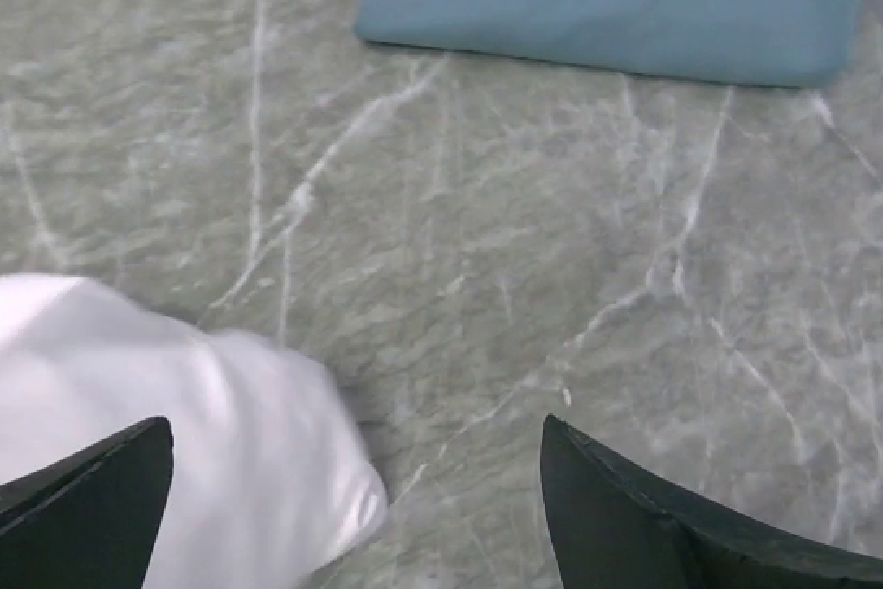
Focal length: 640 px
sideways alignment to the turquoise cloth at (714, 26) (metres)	right: 0.193
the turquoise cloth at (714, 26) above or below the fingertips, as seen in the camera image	above
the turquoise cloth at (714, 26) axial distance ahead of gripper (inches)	11.4
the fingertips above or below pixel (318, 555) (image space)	above
